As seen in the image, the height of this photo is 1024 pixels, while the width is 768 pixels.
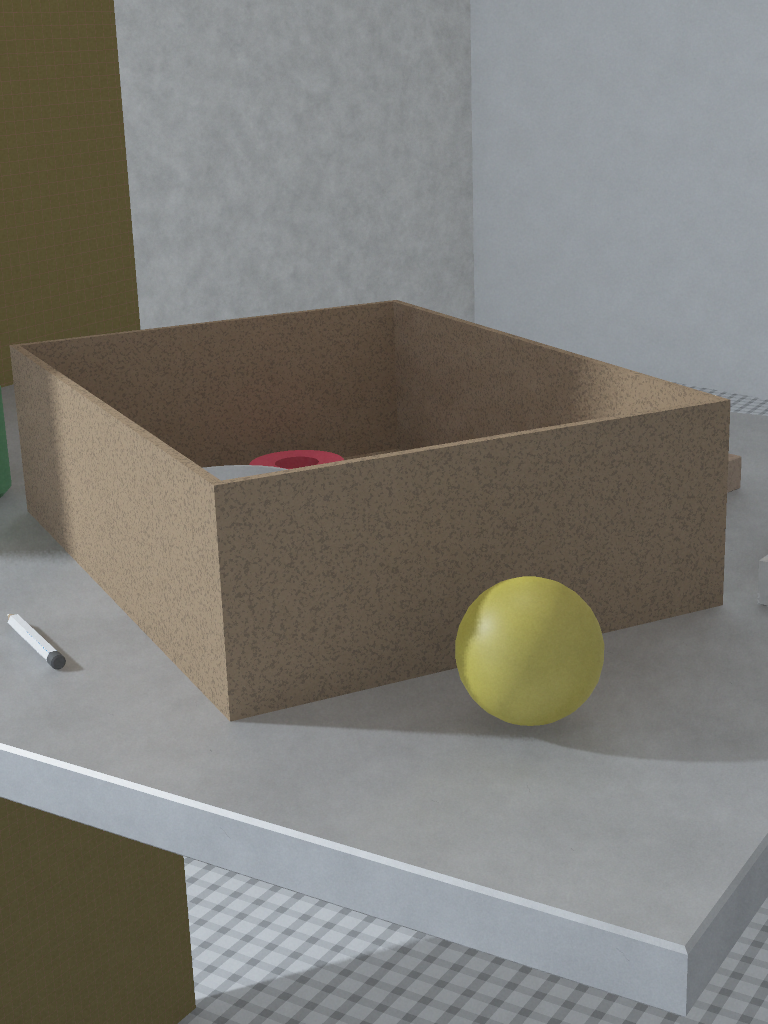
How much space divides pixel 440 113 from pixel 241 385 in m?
4.51

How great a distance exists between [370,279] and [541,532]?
15.260 ft

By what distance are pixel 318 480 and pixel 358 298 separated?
4.68 meters

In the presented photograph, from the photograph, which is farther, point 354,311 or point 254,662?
point 354,311

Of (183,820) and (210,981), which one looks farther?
(210,981)

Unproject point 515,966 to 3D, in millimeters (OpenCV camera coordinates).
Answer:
(170, 586, 1950)

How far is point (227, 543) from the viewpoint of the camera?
2.330 ft

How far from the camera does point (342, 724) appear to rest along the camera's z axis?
0.73 m

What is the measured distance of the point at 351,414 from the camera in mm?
1169

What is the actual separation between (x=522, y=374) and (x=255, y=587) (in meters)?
0.35

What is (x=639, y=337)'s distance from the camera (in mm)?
5154

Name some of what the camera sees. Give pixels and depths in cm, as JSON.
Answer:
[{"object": "pencil", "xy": [37, 642], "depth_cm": 82.2}]

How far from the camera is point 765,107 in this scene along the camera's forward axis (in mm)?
4581

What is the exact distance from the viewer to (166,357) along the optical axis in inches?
42.89

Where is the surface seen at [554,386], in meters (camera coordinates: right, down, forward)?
(0.110, -0.081, 0.973)

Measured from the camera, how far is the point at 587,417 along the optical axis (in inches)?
37.18

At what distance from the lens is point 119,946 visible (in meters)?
1.74

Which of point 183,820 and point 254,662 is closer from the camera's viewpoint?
point 183,820
